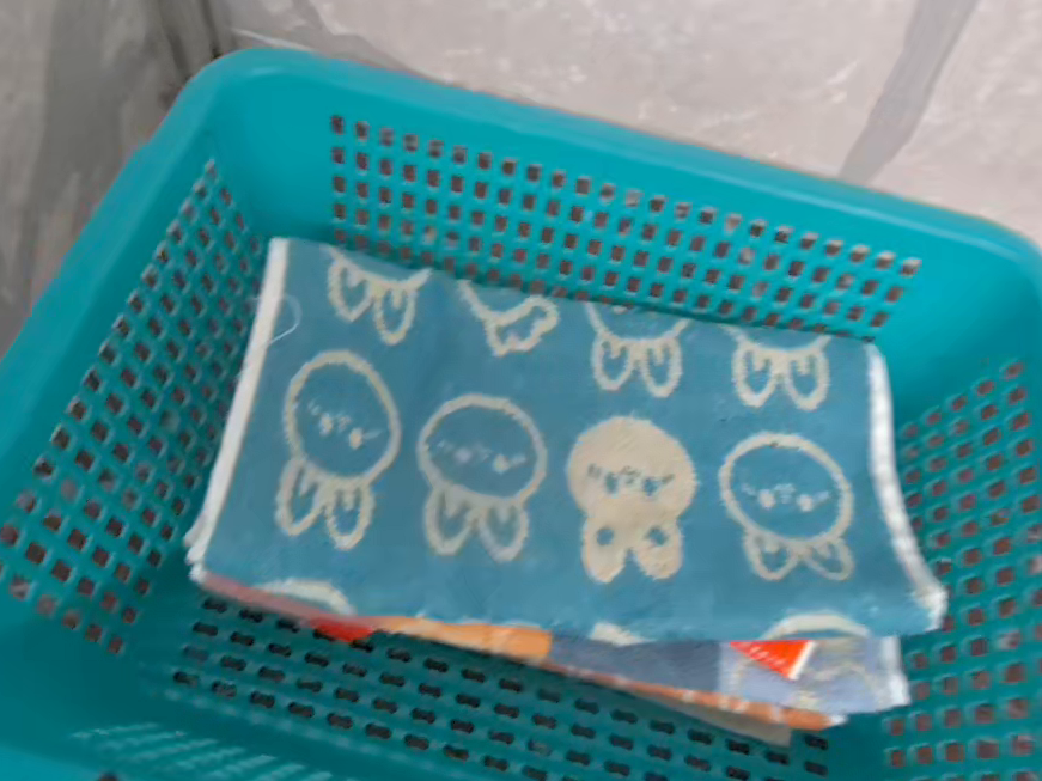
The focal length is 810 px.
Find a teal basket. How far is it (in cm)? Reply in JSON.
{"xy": [61, 690], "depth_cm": 25.7}
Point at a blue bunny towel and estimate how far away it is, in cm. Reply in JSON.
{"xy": [492, 456], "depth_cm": 31.6}
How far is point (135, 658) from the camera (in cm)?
30.4
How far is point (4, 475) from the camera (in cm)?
24.0
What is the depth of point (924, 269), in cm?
33.1
